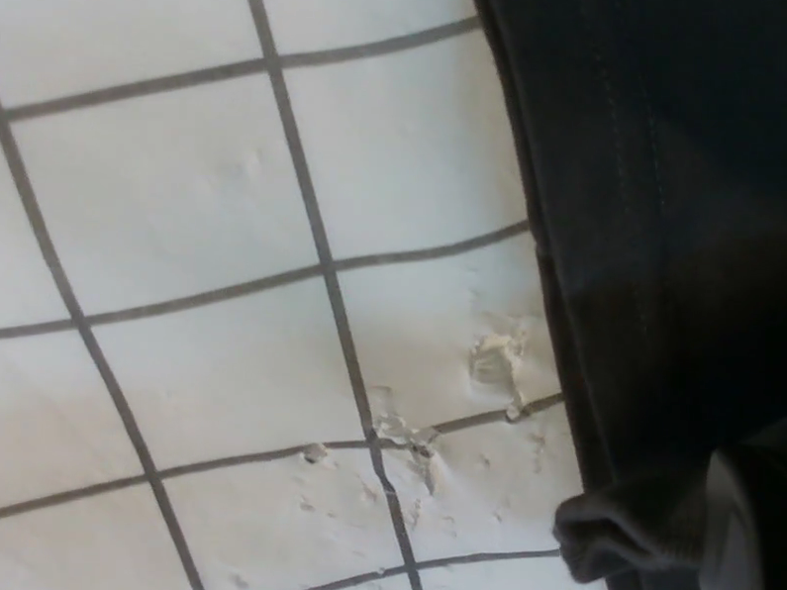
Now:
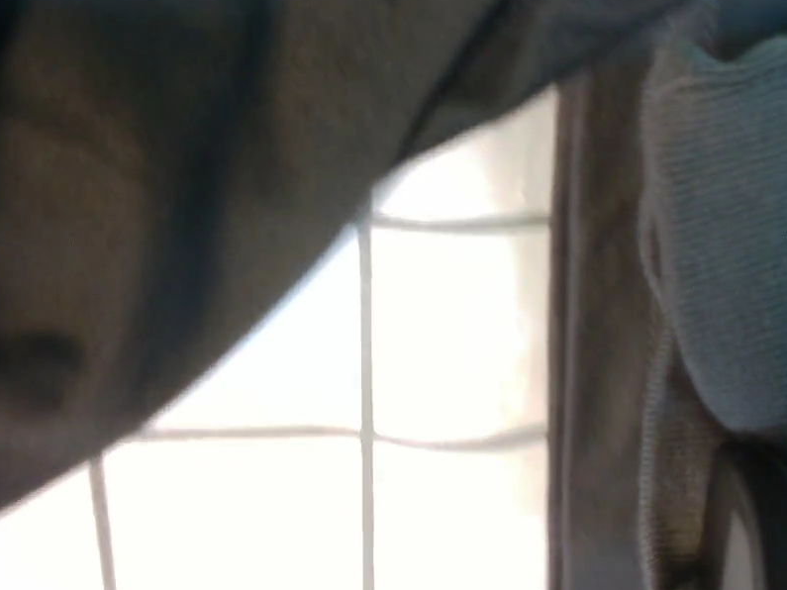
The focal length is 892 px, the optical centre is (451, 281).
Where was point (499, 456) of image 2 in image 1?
out of view
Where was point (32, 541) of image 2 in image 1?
out of view
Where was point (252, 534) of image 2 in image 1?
out of view
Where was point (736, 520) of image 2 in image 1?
on the gripper
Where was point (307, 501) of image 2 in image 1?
out of view
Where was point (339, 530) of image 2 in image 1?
out of view
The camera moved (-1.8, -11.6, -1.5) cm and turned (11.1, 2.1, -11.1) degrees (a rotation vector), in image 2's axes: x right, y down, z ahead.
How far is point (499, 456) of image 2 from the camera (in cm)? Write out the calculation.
Same point in image 1: out of view, so can't triangulate
Depth ≈ 15.2 cm
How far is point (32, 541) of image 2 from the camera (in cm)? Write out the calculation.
Same point in image 1: out of view, so can't triangulate
Depth ≈ 15.4 cm
